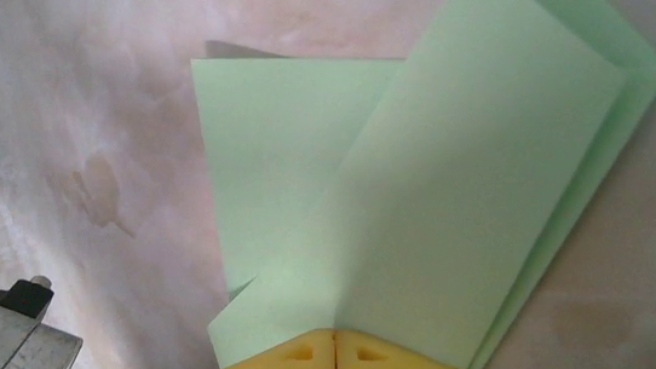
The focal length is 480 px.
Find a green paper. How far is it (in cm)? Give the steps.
Location: (408, 254)
Edges: (346, 157), (514, 278)
Size in pixels = sqrt((514 - 346)^2 + (278 - 157)^2) = 207 px
Physical size ≈ 3.1 cm
Distance from the camera = focal length * physical size / size in pixels = 480 * 3.1 / 207 = 7.2 cm
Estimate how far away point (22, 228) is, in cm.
25.8
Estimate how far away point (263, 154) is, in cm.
9.3
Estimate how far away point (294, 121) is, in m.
0.085
